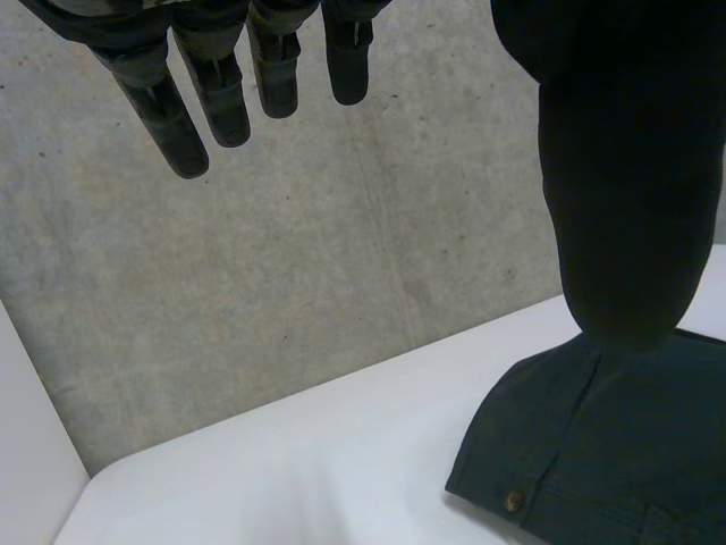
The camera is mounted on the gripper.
sensor-to-point (53,161) distance = 62.0 cm
point (193,187) to point (253,313) straight line = 21.6 cm
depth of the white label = not in this picture
dist point (92,459) to the small metal button at (513,500) = 65.3 cm
